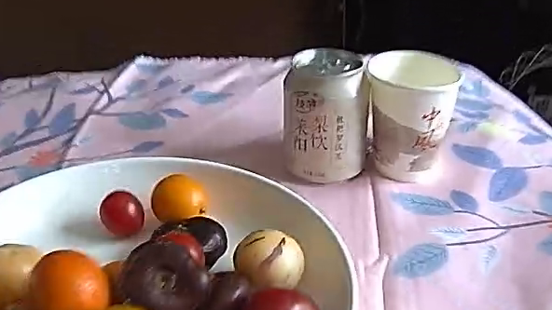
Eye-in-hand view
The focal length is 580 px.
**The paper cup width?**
About 5.9 cm.

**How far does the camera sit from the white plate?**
Maybe 37.9 cm.

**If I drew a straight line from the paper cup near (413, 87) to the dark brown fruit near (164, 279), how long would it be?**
Close to 22.1 cm.

